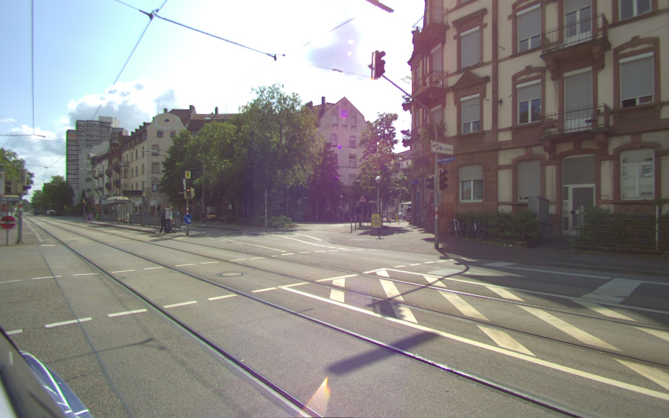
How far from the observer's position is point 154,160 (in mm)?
67697

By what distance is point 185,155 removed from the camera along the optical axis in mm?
51462

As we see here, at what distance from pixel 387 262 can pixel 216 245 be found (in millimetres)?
8305

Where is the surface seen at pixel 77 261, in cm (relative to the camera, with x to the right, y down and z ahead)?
(-753, 154, 1038)

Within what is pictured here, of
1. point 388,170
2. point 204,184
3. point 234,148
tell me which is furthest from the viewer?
point 204,184

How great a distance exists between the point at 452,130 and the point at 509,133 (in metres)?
3.13

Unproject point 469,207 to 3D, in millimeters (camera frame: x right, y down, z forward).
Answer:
(7733, -47, 19182)

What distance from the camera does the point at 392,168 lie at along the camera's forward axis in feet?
88.2

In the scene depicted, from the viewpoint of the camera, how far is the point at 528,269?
8740 mm

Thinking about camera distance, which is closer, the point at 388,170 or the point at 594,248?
the point at 594,248

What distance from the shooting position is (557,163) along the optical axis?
16149 mm

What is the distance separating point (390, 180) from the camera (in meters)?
27.3

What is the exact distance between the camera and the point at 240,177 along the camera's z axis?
1255 inches

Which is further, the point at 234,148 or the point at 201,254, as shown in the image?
the point at 234,148

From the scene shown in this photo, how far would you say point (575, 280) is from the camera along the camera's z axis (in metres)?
7.26

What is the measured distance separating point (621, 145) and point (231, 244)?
1698cm

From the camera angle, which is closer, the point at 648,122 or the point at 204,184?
the point at 648,122

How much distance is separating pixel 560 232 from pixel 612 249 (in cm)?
500

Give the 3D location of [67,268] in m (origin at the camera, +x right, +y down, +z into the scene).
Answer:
(-6.63, 1.49, 8.79)

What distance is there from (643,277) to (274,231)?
21.4 metres

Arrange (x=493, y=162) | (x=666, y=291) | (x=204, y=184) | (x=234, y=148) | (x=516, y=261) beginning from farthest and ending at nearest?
(x=204, y=184)
(x=234, y=148)
(x=493, y=162)
(x=516, y=261)
(x=666, y=291)

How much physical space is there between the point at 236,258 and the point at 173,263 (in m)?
1.81

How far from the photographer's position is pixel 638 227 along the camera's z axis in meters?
10.8
